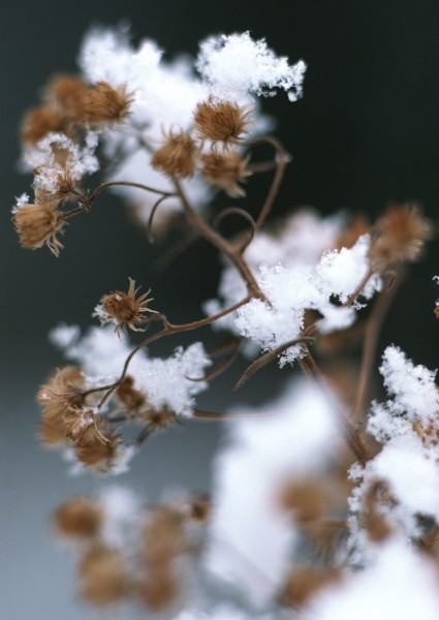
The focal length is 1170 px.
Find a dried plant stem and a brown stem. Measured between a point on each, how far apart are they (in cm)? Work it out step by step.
Dried plant stem: at (157, 337), depth ≈ 16.8 cm
Brown stem: at (372, 343), depth ≈ 21.2 cm
Difference across the image ≈ 3.7 cm
Depth difference = 21.2 - 16.8 = 4.4 cm
Total distance = √(difference across the image² + depth difference²) = √(3.7² + 4.4²) = 5.7 cm
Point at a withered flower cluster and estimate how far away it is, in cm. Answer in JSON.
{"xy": [132, 554], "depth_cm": 21.5}
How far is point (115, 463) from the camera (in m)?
0.182
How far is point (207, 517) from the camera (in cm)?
20.0
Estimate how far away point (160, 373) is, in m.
0.181
